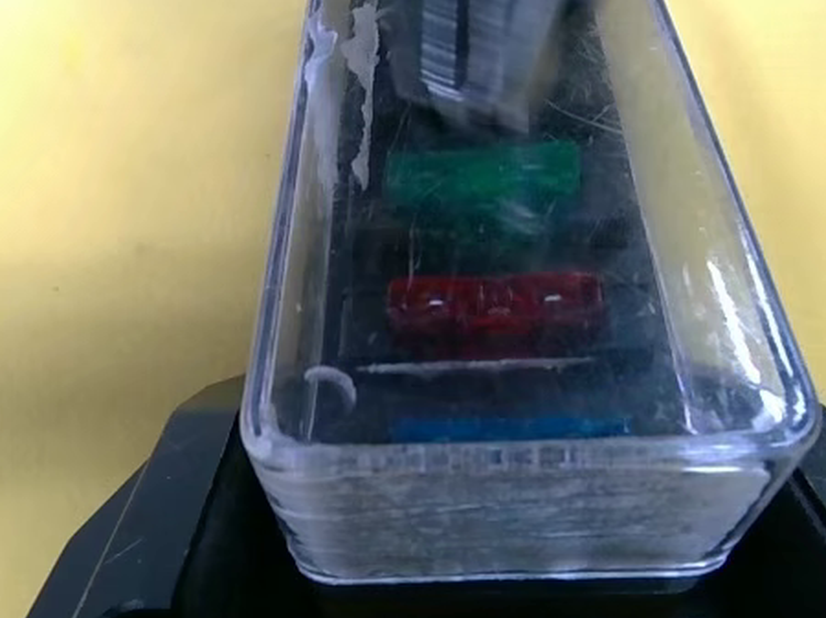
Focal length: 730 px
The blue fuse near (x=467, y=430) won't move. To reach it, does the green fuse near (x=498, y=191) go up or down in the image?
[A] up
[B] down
B
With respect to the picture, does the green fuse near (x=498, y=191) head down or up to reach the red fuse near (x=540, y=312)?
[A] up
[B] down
B
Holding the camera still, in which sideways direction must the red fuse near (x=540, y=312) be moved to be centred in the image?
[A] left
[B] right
A
